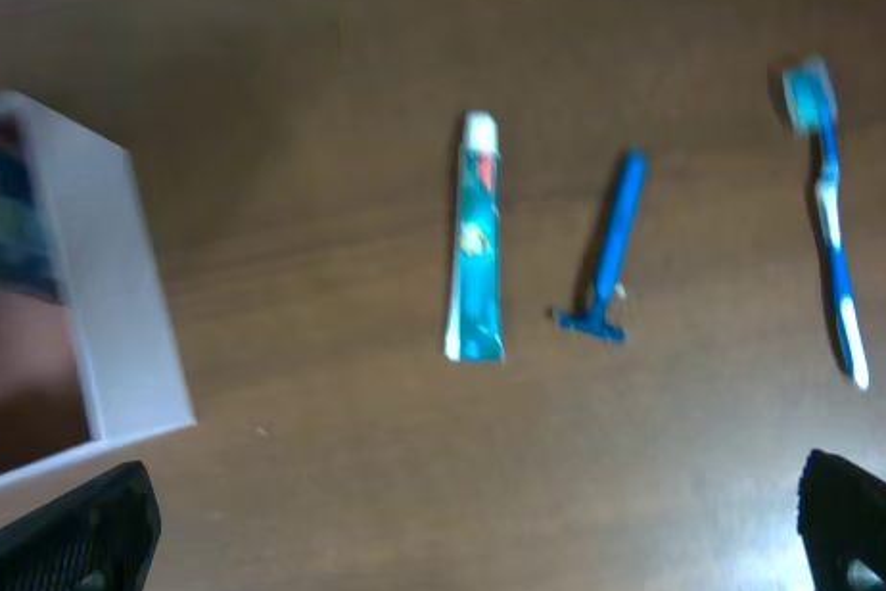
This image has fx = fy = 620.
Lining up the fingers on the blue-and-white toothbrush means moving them 212 millimetres right and 19 millimetres up.
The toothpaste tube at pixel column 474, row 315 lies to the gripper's right.
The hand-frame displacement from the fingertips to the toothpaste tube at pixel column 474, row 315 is 10 millimetres right, 108 millimetres down and 254 millimetres forward.
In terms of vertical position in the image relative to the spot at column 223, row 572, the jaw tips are further up.
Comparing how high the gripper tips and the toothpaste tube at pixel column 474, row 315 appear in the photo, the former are lower.
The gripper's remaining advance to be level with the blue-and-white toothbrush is 318 millimetres.
